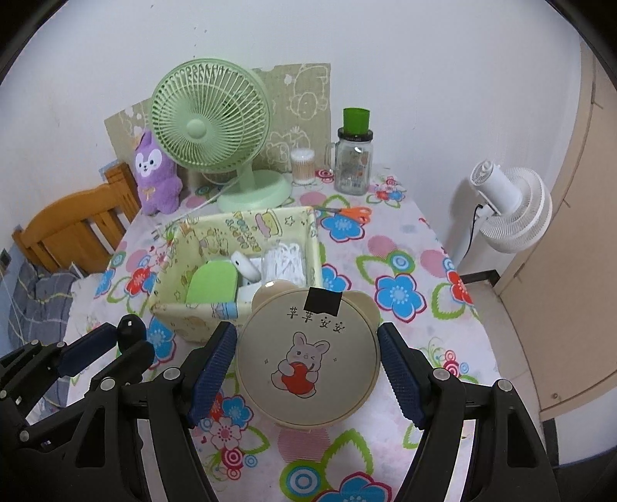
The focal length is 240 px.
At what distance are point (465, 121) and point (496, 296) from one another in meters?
1.104

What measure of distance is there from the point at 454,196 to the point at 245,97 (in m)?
0.740

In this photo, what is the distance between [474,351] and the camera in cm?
25.8

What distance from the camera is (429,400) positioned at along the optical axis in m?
0.064

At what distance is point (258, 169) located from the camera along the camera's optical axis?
1.925 ft

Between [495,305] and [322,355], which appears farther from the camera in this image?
[495,305]

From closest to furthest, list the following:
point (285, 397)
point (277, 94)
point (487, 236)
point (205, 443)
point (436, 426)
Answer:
point (436, 426) < point (285, 397) < point (205, 443) < point (277, 94) < point (487, 236)

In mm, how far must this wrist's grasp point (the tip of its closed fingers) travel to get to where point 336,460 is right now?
194

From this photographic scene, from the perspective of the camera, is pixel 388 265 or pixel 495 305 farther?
pixel 495 305

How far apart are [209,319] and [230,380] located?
96 mm

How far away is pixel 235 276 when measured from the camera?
0.316 m

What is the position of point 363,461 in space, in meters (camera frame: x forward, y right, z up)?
(0.191, 0.063, -0.218)

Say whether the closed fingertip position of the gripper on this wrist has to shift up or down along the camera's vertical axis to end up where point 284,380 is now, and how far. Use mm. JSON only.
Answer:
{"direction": "down", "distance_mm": 21}

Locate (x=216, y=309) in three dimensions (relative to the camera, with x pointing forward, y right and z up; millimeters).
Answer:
(220, -89, -44)

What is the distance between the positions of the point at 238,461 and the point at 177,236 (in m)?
0.305

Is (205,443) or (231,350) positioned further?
(205,443)

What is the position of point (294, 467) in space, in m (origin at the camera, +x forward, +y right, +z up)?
(0.191, -0.014, -0.224)

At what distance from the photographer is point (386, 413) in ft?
0.742

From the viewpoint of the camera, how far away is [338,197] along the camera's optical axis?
1.647 ft

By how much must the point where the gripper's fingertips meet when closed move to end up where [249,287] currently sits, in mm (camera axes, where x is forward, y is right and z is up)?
(187, -79, 5)

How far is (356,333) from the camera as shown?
0.374 ft

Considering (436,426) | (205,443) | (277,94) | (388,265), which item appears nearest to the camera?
(436,426)

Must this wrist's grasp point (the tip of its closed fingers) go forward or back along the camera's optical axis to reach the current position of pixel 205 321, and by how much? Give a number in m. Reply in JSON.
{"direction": "forward", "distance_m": 0.104}

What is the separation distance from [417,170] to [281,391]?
711mm

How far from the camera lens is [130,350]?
105 mm

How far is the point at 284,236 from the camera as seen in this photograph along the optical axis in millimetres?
345

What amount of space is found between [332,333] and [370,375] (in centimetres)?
2.9
